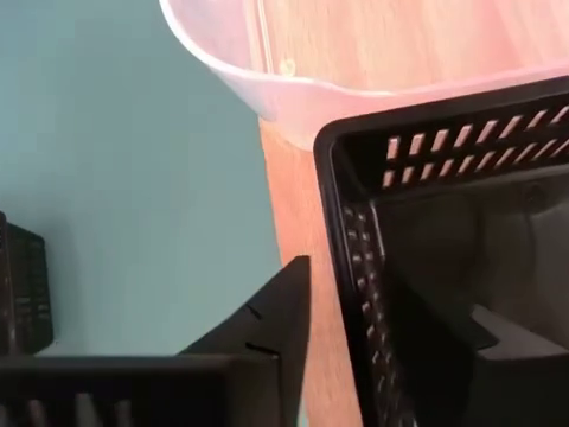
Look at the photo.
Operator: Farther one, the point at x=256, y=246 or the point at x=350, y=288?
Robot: The point at x=256, y=246.
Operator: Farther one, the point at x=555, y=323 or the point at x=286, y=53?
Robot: The point at x=286, y=53.
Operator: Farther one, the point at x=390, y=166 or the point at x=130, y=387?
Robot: The point at x=390, y=166.
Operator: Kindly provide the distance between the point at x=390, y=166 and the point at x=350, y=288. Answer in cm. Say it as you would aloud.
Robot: Five centimetres.
